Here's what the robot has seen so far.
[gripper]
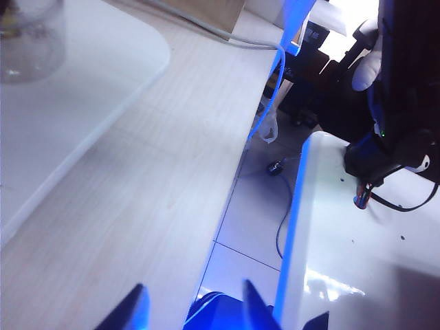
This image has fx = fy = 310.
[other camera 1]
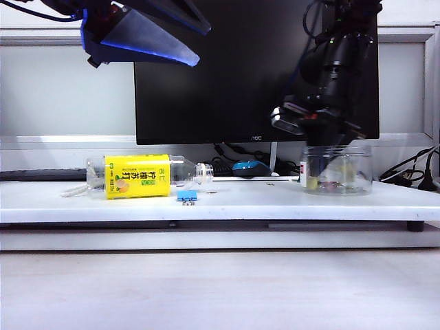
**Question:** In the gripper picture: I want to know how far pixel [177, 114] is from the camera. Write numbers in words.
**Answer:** Forty centimetres

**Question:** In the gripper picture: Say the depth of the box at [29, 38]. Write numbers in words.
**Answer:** Thirty-one centimetres

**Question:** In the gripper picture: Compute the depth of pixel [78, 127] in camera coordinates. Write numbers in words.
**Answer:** Twenty-eight centimetres

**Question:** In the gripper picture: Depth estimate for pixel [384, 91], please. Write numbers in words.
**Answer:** Thirty-two centimetres

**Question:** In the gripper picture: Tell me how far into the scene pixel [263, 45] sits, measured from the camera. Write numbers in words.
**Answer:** Fifty-four centimetres

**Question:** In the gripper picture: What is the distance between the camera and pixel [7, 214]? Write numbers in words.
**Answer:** Twenty-two centimetres

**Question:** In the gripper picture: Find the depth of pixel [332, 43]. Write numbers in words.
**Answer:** One hundred forty-two centimetres

